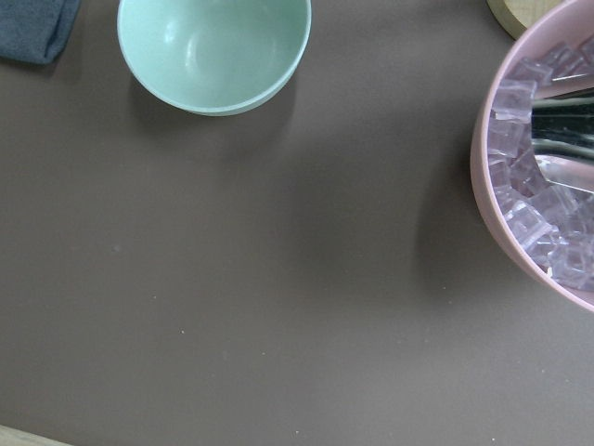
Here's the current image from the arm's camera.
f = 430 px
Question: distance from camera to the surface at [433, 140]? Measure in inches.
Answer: around 13.3 inches

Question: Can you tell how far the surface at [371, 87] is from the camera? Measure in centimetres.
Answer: around 34.4 centimetres

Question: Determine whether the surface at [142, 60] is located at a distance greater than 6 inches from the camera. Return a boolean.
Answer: true

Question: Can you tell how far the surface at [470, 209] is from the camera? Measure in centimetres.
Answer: around 33.2 centimetres

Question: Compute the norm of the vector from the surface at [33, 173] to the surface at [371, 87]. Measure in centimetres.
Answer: around 28.4 centimetres

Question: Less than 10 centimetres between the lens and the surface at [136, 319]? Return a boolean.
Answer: false

